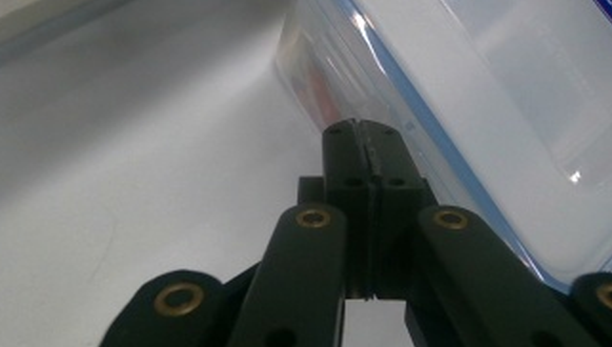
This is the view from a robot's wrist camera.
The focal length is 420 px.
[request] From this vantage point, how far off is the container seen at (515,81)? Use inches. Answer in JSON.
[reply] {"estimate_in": 7.3}
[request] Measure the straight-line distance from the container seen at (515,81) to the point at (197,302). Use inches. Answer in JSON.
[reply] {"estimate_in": 7.1}
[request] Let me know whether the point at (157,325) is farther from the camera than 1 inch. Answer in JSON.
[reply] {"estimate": true}
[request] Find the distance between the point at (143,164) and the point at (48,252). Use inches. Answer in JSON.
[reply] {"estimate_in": 1.5}
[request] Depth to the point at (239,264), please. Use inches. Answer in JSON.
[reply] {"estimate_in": 5.5}
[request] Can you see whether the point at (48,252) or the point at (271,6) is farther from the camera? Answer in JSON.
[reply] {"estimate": "point at (271,6)"}
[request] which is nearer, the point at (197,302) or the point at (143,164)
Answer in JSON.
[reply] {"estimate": "point at (197,302)"}
